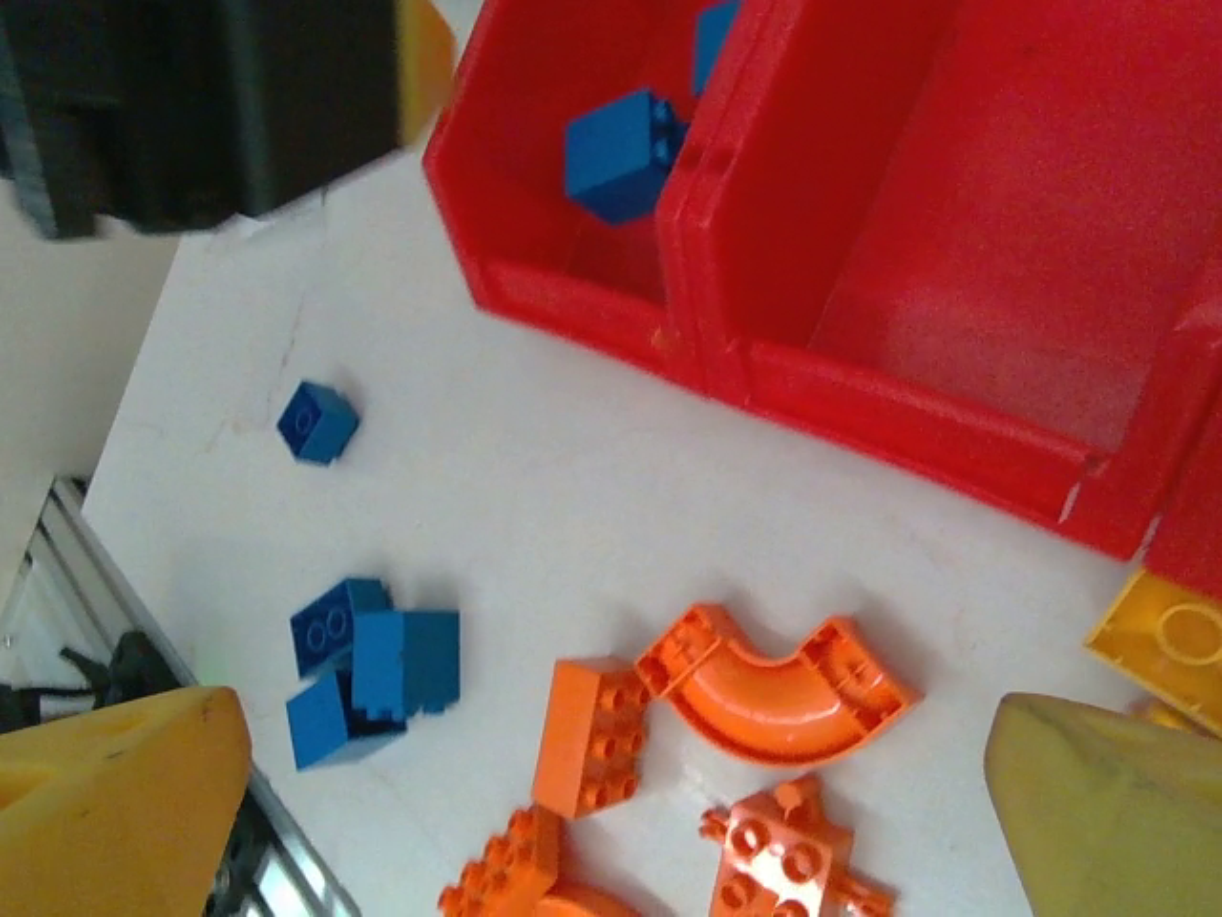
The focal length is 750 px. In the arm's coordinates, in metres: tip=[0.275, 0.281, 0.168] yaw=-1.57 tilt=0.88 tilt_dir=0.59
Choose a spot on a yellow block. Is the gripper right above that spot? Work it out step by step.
Yellow block: pixel (1159, 635)
Going straight down, the gripper lands at: (901, 677)
Error right in the image: about 0.060 m
Error up in the image: about 0.012 m
Image right, in the arm's axes = (cos(yaw), sin(yaw)) = (cos(-1.57), sin(-1.57)) = (0.001, -1.000)
Image up, in the arm's axes = (-sin(yaw), cos(yaw)) = (1.000, 0.001)
Move = error right * image right + error up * image up = 0.060 * (0.001, -1.000) + 0.012 * (1.000, 0.001) = (0.012, -0.060) m
Goal = tip + move = (0.275, 0.281) + (0.012, -0.060) = (0.287, 0.221) m
Distance to move = sqrt(0.012^2 + (-0.060)^2) = 0.061 m
Lined up (within 0.02 m)? 0.061 >= 0.02, so no
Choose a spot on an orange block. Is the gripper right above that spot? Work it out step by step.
Orange block: pixel (592, 744)
Going straight down, the gripper lands at: (901, 677)
Error right in the image: about -0.095 m
Error up in the image: about -0.023 m
Image right, in the arm's axes = (cos(yaw), sin(yaw)) = (cos(-1.57), sin(-1.57)) = (0.001, -1.000)
Image up, in the arm's axes = (-sin(yaw), cos(yaw)) = (1.000, 0.001)
Move = error right * image right + error up * image up = -0.095 * (0.001, -1.000) + (-0.023) * (1.000, 0.001) = (-0.023, 0.095) m
Goal = tip + move = (0.275, 0.281) + (-0.023, 0.095) = (0.252, 0.376) m
Distance to move = sqrt((-0.023)^2 + 0.095^2) = 0.098 m
Lined up (within 0.02 m)? 0.098 >= 0.02, so no
